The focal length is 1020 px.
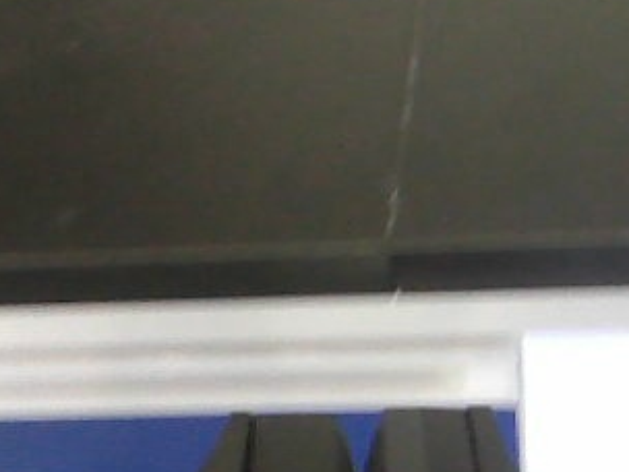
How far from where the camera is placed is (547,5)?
0.497 m

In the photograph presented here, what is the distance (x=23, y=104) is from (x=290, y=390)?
0.628 feet

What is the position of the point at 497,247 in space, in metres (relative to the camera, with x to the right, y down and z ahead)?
(0.066, 0.004, 0.363)

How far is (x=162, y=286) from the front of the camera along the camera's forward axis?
0.399 metres

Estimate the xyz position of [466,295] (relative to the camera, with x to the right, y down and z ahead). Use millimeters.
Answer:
(57, 22, 379)

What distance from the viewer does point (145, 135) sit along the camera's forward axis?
457 millimetres

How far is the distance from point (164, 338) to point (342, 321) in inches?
3.09

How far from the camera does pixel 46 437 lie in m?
0.499

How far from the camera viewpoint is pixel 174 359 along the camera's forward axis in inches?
17.48

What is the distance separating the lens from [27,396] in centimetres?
47.8

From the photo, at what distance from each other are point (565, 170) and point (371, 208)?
0.248 ft

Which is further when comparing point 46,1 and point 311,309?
point 46,1

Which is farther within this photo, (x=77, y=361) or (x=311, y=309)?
(x=77, y=361)

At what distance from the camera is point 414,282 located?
1.240 ft

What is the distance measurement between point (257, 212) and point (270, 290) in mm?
31

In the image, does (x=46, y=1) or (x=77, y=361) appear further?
(x=46, y=1)

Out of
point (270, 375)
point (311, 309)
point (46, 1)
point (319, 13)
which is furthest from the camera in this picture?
point (46, 1)

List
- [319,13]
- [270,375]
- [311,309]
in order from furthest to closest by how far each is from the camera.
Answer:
[319,13] > [270,375] > [311,309]

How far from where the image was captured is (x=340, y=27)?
0.514 metres

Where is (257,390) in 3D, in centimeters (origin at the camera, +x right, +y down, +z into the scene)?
(-2.5, 6.8, 45.1)

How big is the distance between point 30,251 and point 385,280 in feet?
0.459

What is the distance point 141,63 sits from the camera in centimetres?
51.6

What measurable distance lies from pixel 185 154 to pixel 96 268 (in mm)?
71
